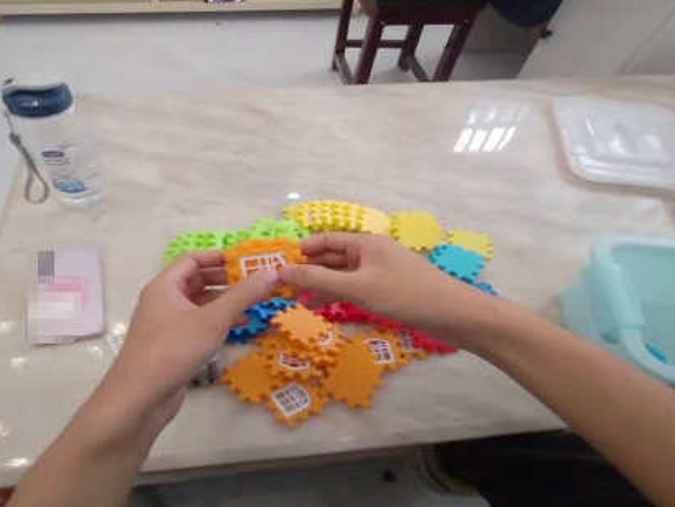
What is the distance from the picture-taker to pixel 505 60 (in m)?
1.448

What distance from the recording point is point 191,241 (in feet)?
1.946

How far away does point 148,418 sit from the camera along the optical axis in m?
0.297

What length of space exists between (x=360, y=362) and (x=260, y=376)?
98 mm

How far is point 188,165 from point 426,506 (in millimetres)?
1143

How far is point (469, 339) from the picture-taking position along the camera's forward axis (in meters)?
0.344

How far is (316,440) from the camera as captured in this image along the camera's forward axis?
1.645 feet

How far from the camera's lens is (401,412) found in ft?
1.710

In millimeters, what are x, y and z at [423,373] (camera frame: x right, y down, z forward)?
(78, 150, 542)

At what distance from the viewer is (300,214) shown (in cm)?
64.4

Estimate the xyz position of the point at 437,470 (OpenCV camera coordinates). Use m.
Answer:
(0.124, 0.373, 0.762)

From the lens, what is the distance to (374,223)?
65.0 centimetres

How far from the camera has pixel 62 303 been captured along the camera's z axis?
519mm

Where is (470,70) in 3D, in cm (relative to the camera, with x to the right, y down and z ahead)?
(36.5, -68.1, 145.0)
